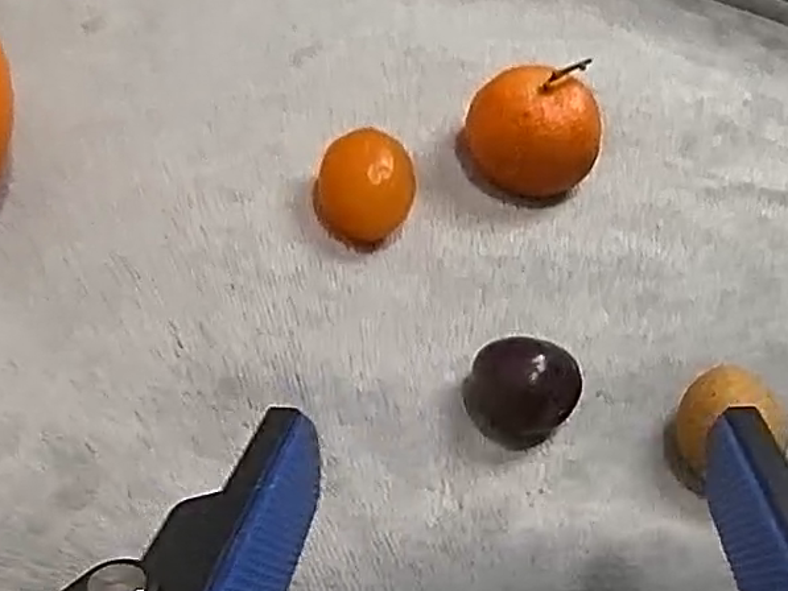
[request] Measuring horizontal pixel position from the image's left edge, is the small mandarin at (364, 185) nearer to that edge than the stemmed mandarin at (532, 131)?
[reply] yes
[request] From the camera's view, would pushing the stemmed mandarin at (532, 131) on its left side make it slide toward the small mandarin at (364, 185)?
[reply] no
